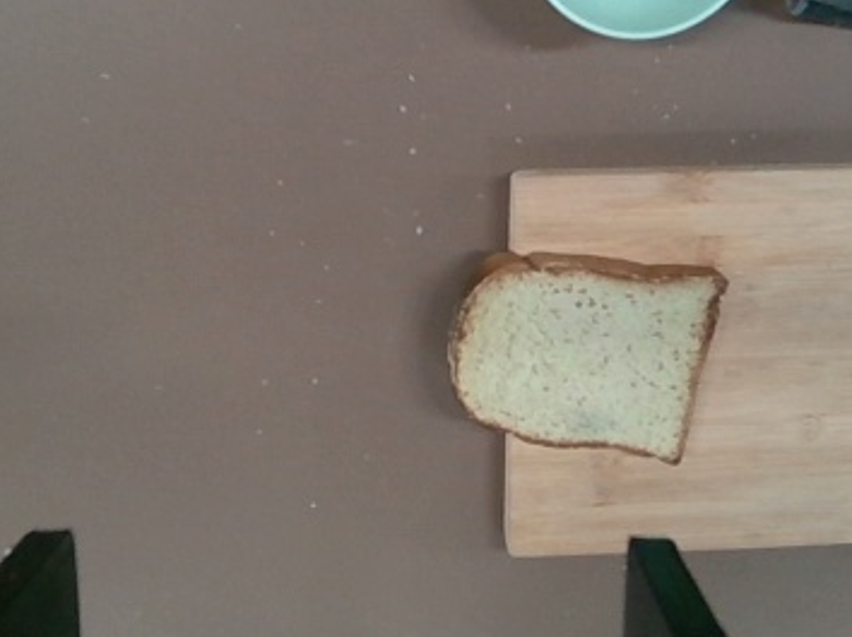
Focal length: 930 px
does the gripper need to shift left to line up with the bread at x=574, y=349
No
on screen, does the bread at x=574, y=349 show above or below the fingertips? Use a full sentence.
The bread at x=574, y=349 appears above the fingertips in the picture.
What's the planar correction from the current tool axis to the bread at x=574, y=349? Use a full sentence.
It's 9.7 centimeters right and 5.1 centimeters down in the gripper's frame.
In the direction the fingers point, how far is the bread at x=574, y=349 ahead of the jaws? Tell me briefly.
Looks like 34.2 centimeters.
